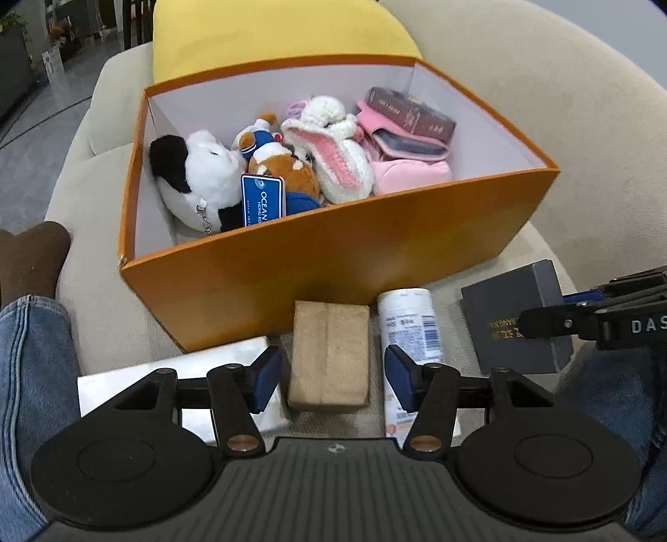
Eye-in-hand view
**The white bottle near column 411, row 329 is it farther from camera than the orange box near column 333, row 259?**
yes

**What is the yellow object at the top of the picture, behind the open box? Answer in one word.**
Pillow

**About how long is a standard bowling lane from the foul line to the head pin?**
It is 60 feet, or about 18.3 metres, long.

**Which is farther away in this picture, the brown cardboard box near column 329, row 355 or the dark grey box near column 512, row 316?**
dark grey box

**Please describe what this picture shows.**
A black gripper is held in front of an open orange box of soft toys on a beige seat, with several smaller packages lined up in front of the box.

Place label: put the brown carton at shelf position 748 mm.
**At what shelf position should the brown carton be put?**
The brown carton should be put at 748 mm.

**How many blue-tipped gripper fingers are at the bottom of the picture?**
Two fingers

